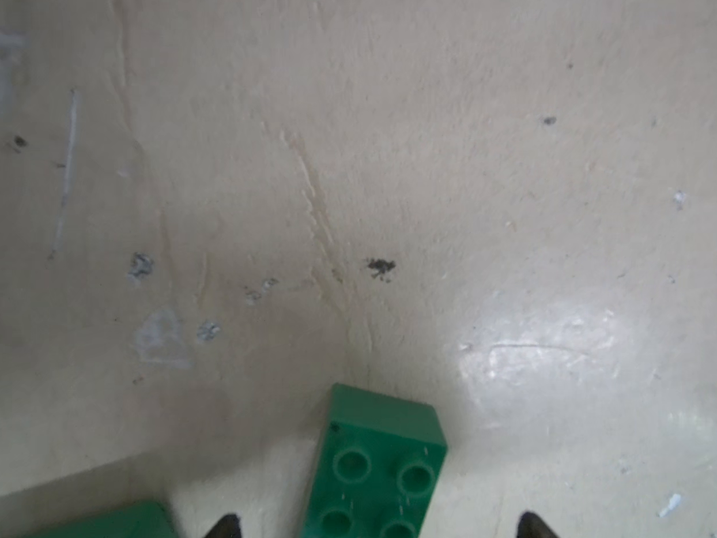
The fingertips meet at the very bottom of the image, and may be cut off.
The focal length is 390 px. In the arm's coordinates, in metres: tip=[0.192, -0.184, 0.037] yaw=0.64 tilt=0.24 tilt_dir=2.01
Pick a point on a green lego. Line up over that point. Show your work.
Green lego: pixel (382, 448)
Spot straight below the gripper: (374, 510)
Offset right in the image ~ 0.001 m
Offset up in the image ~ 0.017 m
Image right, in the arm's axes = (cos(yaw), sin(yaw)) = (cos(0.64), sin(0.64)) = (0.802, 0.597)
Image up, in the arm's axes = (-sin(yaw), cos(yaw)) = (-0.597, 0.802)
Move = offset right * image right + offset up * image up = 0.001 * (0.802, 0.597) + 0.017 * (-0.597, 0.802) = (-0.009, 0.014) m
New position = tip + move = (0.192, -0.184) + (-0.009, 0.014) = (0.183, -0.170) m
Distance to move = sqrt((-0.009)**2 + 0.014**2) = 0.017 m
Lined up already (within 0.02 m)? 0.017 < 0.02, so yes
